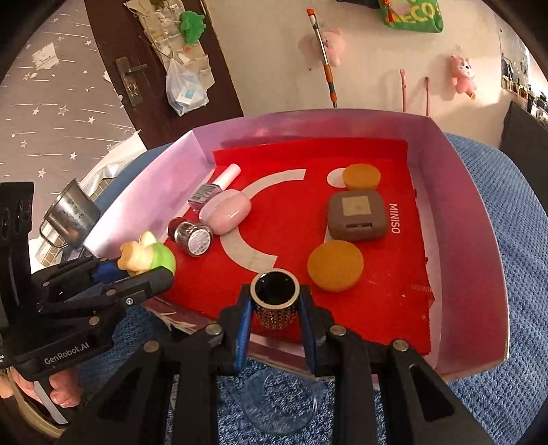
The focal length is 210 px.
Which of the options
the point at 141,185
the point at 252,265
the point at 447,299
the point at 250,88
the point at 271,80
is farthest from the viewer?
the point at 250,88

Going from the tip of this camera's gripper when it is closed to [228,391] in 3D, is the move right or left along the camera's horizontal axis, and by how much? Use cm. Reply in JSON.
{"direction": "left", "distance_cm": 3.2}

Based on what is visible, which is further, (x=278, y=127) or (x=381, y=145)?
(x=278, y=127)

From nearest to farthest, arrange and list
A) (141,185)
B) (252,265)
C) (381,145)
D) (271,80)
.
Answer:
(252,265)
(381,145)
(141,185)
(271,80)

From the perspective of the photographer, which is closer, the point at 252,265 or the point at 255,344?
the point at 255,344

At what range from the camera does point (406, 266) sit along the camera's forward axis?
13.2cm

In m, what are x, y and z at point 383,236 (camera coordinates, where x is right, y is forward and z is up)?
(0.088, 0.154, 0.001)

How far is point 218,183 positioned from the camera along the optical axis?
0.238m

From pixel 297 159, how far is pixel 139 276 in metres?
0.212

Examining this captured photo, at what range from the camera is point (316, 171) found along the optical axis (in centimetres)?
23.0

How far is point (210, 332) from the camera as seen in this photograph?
7.5 centimetres

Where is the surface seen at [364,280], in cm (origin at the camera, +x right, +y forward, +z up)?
(6.3, 13.7, -3.0)

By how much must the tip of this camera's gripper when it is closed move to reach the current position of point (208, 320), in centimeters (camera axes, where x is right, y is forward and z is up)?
(-5.2, 1.6, -2.6)

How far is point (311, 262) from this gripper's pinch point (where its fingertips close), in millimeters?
33

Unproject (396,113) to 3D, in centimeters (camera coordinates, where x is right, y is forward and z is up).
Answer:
(12.5, 16.0, 12.8)

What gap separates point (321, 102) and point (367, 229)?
1249mm

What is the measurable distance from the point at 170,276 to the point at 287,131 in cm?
20.0

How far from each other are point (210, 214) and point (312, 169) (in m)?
0.127

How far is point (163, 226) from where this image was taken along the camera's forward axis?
0.244 metres

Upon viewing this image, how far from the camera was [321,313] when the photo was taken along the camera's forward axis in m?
0.091

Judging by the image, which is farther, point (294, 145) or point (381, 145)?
point (294, 145)

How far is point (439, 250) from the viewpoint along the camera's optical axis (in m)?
0.130

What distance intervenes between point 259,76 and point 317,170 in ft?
4.121

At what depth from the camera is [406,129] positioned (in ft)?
0.554

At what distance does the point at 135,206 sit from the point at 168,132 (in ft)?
2.707

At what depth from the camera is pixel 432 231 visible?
0.466ft

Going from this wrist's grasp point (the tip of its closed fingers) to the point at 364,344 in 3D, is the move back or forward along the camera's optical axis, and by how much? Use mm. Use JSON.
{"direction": "back", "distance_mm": 63}
